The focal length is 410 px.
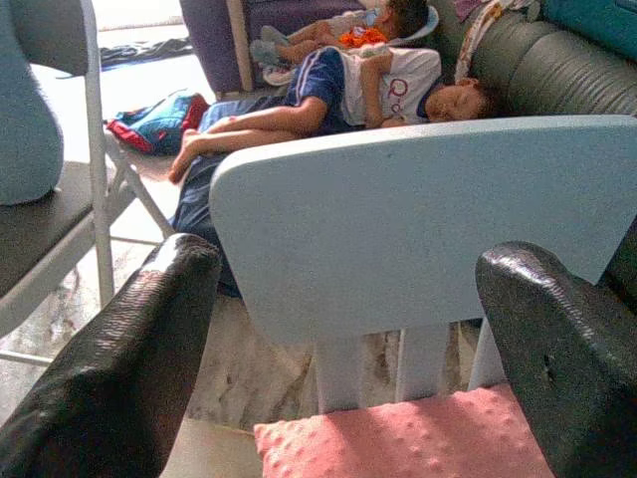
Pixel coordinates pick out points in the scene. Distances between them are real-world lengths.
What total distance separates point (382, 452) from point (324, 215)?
24.2cm

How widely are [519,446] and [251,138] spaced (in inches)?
32.32

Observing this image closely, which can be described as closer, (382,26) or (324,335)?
(324,335)

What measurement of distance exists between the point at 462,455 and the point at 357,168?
29.2 centimetres

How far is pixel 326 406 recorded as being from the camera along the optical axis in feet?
1.44

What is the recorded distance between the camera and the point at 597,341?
0.06m

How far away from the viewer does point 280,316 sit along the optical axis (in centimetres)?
35.9

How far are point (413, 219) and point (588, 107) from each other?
772mm

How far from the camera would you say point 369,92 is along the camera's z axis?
1.02 meters

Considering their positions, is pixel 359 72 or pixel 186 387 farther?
pixel 359 72

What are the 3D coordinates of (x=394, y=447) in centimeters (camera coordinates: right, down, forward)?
(7.1, 20.1, 39.1)

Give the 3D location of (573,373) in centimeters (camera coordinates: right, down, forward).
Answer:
(4.1, 2.2, 6.5)

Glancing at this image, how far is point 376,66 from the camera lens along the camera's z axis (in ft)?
3.31

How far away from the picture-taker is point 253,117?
997 millimetres

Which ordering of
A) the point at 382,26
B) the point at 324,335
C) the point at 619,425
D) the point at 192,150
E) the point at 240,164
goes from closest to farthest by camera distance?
1. the point at 619,425
2. the point at 240,164
3. the point at 324,335
4. the point at 192,150
5. the point at 382,26

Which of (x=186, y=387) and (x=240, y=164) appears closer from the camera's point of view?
(x=186, y=387)

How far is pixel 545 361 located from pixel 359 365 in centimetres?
35.9

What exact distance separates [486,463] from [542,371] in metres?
0.37

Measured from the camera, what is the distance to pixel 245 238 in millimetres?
313

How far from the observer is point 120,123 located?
136.4cm

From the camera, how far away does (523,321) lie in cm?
8.2

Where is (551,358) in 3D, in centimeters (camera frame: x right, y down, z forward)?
(4.1, 2.1, 7.2)

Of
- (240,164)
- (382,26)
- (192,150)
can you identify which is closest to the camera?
(240,164)
